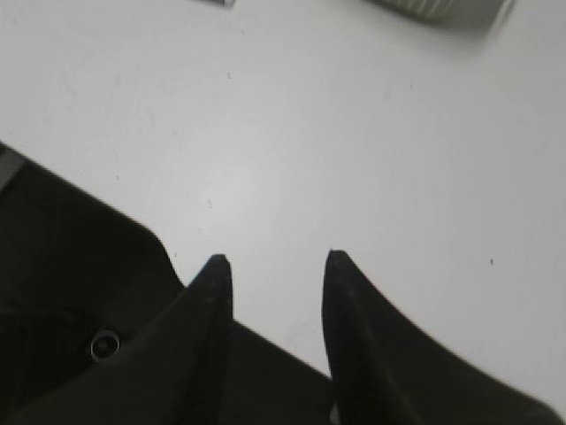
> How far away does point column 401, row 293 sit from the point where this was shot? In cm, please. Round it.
Approx. 31cm.
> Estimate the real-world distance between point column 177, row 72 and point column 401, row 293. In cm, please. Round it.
Approx. 25cm.
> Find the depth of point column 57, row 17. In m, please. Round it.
Approx. 0.37m.
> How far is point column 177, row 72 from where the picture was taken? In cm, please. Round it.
Approx. 36cm.
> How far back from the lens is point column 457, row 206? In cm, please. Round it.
Approx. 34cm.
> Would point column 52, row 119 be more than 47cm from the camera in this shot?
No.
